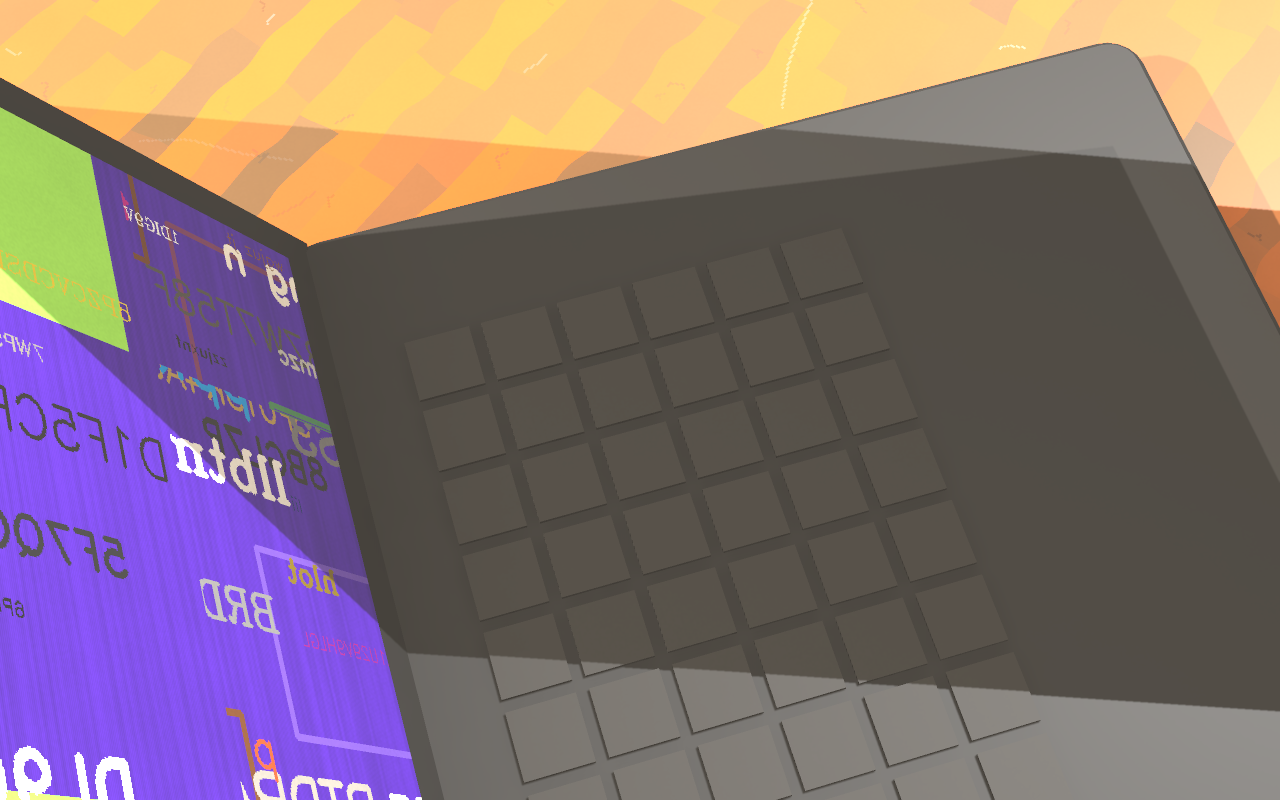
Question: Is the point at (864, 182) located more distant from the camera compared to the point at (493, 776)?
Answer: yes

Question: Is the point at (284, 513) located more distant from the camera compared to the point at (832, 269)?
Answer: no

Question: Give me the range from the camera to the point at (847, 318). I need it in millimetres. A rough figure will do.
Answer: Seen from the camera, the point at (847, 318) lies at a depth of 435 millimetres.

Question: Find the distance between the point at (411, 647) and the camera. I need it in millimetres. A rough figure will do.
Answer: From the viewpoint of this photo, the point at (411, 647) is 400 millimetres away.

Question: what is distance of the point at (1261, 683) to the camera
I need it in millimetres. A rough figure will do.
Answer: The point at (1261, 683) is at a depth of 395 millimetres.

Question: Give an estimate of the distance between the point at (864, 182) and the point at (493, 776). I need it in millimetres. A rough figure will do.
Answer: A straight line from the point at (864, 182) to the point at (493, 776) would be 174 millimetres long.

